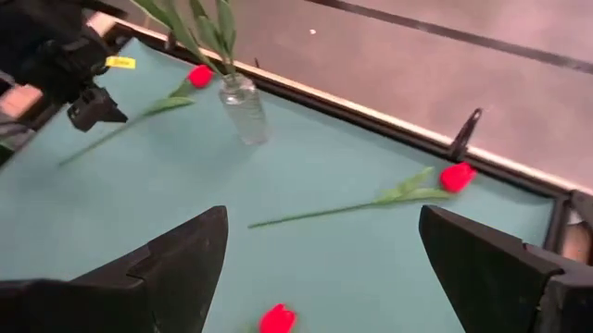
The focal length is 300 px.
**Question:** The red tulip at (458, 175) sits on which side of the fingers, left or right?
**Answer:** right

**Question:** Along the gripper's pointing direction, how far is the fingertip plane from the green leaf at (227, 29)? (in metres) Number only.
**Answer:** 0.253

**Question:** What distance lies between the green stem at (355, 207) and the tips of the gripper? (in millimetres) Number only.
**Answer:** 356

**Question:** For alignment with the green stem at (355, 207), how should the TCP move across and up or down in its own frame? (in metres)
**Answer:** right by 0.069, down by 0.162

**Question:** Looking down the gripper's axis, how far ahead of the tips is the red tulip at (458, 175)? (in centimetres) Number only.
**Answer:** 30.4

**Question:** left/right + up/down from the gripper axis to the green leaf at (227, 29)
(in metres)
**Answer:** left by 0.091, up by 0.081

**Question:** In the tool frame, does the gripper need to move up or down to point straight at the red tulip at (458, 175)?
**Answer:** down

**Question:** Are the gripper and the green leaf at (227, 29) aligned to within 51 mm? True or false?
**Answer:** false

